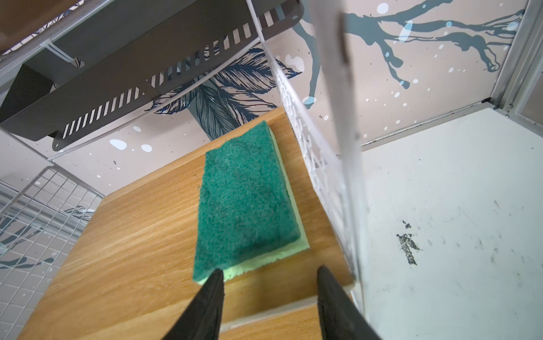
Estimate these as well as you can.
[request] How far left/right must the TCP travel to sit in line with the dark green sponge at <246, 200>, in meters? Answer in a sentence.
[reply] Laterally, the dark green sponge at <246, 200> lies away from the gripper tips by 0.015 m to the left.
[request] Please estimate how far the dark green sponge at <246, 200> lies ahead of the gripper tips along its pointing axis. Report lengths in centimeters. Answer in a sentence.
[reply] The forward offset of the dark green sponge at <246, 200> from the gripper's fingertips along the gripper's pointing direction is 4.4 cm.
